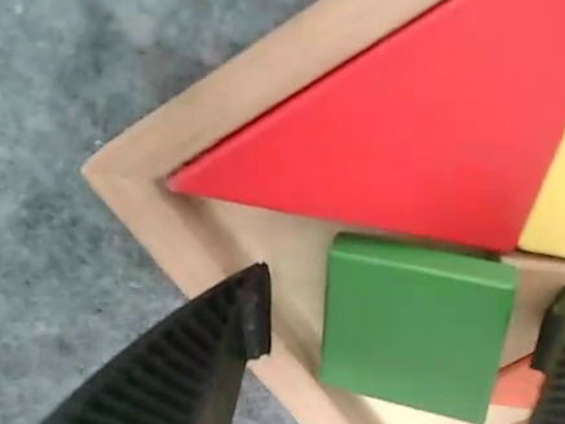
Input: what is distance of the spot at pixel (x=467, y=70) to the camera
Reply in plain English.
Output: The spot at pixel (x=467, y=70) has a depth from the camera of 9.7 cm.
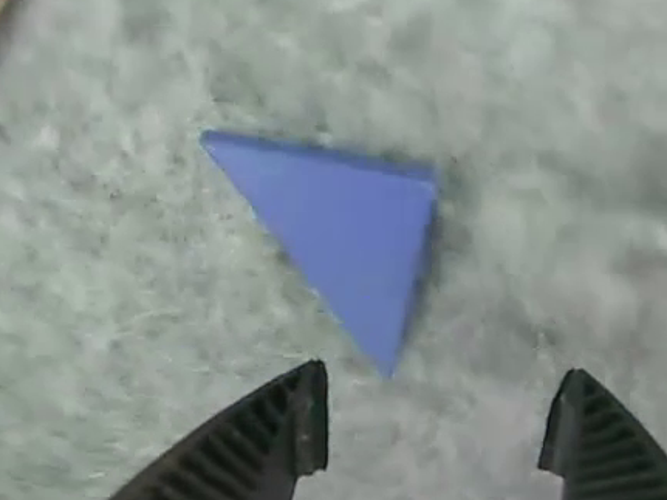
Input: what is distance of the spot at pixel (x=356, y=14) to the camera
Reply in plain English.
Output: The spot at pixel (x=356, y=14) has a depth from the camera of 13.7 cm.
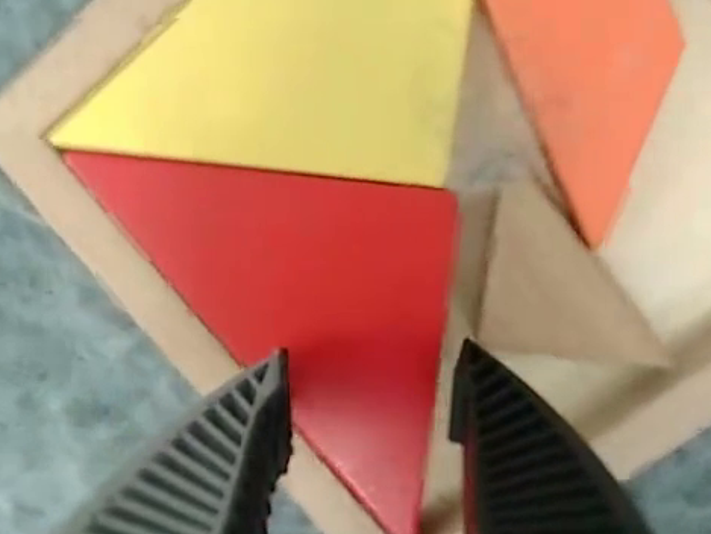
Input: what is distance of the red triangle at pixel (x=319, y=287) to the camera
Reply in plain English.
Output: The red triangle at pixel (x=319, y=287) has a depth from the camera of 11.7 cm.
